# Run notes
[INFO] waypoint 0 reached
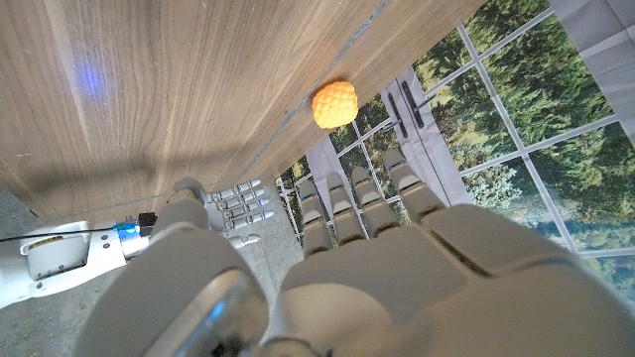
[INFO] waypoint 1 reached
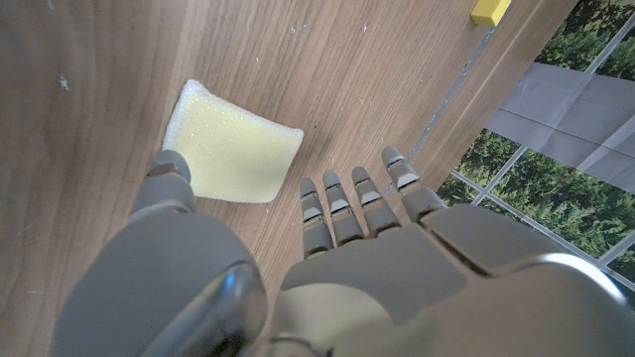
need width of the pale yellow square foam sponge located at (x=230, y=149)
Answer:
10.8 cm
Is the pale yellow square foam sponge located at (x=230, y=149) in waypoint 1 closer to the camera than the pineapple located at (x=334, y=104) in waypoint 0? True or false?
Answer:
true
